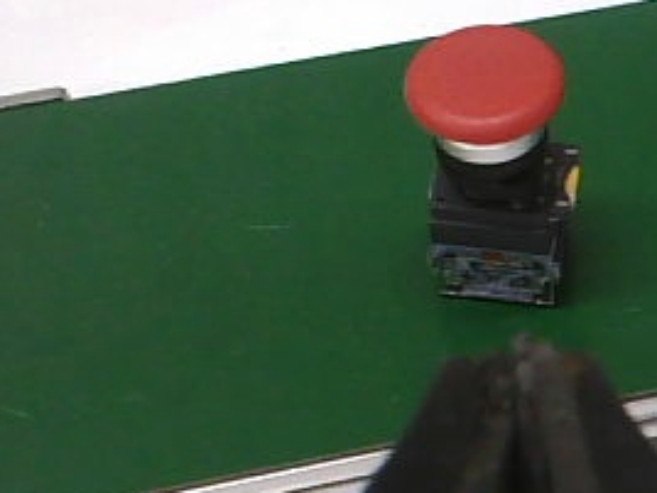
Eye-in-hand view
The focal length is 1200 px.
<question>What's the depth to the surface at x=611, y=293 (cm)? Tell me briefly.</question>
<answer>Approximately 32.6 centimeters.</answer>
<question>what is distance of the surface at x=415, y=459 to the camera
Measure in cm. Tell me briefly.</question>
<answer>9.5 centimeters.</answer>
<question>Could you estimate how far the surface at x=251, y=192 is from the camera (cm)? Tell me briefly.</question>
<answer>Maybe 37.4 centimeters.</answer>
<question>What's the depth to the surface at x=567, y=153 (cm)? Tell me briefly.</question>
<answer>Estimated at 30.9 centimeters.</answer>
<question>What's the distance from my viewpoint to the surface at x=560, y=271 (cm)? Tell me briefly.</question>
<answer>Looks like 32.8 centimeters.</answer>
